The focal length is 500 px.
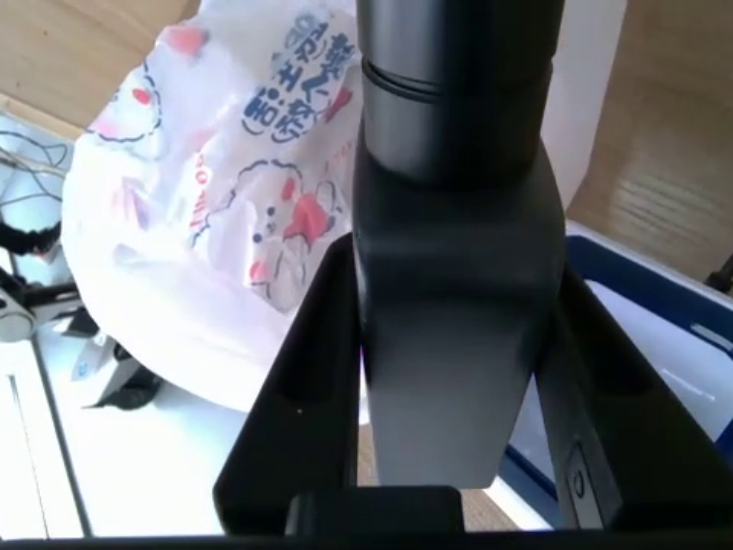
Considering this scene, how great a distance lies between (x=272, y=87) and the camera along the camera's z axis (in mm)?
381

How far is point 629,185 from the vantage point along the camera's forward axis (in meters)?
0.22

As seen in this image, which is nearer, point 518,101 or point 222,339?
point 518,101

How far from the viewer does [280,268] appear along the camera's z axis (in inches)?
14.88

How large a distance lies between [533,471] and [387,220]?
0.399 ft

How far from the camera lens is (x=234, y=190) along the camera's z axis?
0.37 m

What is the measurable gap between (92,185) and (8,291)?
1.60m

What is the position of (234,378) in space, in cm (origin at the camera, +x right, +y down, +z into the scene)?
(-5.9, 4.7, 23.0)

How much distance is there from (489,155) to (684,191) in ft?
0.57

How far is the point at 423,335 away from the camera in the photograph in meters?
0.09

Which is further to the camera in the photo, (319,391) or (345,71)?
(345,71)

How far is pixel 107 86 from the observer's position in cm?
62.5

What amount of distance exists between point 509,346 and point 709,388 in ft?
0.25

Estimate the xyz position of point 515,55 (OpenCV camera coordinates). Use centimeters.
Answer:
(2.1, -3.0, 6.8)

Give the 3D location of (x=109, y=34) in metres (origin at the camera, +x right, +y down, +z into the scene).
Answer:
(-0.301, -0.283, 0.600)

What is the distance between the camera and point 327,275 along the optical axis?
0.359 feet

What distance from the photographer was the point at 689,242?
200mm

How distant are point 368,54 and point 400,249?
0.03 metres

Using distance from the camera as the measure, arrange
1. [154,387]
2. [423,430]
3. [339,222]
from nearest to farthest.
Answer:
[423,430] → [339,222] → [154,387]

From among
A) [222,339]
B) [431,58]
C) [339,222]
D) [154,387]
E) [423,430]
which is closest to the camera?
[431,58]

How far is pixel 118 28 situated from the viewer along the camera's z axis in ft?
1.97

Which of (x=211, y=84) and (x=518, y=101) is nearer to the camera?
(x=518, y=101)

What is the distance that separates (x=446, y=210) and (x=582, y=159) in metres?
0.18
